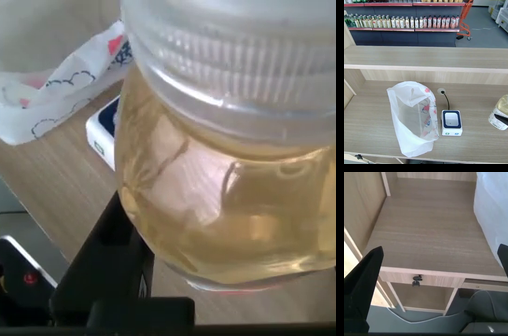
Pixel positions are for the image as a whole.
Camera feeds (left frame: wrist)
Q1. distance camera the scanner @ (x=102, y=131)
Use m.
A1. ~0.344 m

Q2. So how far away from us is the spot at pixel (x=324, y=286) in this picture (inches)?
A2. ~13.9 in

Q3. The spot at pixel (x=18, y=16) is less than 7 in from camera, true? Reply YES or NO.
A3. NO

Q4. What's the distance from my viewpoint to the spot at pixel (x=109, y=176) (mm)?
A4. ~391 mm

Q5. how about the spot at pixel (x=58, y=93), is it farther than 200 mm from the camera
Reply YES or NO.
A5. YES

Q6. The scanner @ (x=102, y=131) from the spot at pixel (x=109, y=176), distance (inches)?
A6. ~2.7 in

